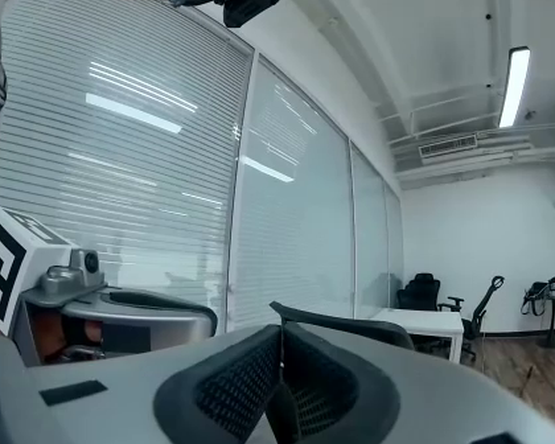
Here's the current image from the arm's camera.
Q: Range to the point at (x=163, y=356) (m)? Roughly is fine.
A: 0.06 metres
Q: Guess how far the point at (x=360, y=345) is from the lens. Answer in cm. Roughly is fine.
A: 7 centimetres
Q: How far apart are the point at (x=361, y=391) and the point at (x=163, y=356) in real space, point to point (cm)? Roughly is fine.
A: 7 centimetres
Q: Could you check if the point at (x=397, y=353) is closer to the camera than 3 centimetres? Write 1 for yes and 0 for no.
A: 0
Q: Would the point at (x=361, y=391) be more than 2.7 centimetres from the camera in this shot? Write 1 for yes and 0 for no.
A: 1
